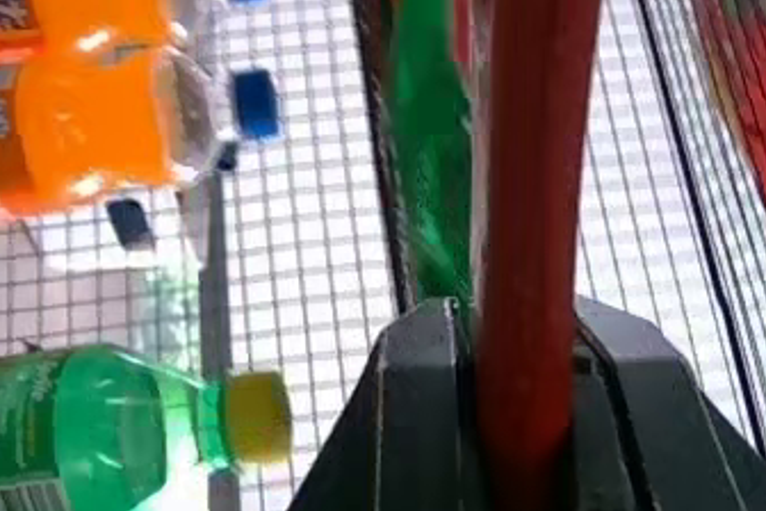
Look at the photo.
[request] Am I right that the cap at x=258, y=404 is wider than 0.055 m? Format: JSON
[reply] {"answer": false}
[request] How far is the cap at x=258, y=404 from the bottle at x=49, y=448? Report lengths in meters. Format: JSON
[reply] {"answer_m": 0.069}
